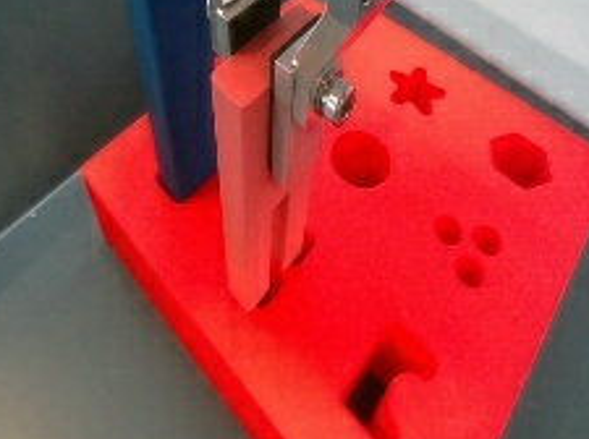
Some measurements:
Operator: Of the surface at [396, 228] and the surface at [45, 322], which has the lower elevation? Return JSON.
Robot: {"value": "surface at [45, 322]"}
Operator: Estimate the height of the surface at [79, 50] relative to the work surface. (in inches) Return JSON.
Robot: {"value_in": 2.1}
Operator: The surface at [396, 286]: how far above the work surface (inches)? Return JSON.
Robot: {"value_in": 1.9}
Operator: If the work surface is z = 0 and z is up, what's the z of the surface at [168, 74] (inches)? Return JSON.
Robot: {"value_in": 4.4}
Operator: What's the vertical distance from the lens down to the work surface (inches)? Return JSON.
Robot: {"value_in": 8.9}
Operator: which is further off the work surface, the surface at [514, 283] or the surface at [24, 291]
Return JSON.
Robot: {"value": "surface at [514, 283]"}
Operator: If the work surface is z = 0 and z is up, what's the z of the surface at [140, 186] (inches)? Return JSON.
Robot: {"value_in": 1.9}
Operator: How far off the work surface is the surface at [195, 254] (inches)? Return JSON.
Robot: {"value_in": 1.9}
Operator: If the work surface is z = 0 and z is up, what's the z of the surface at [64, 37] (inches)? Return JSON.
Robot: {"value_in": 2.5}
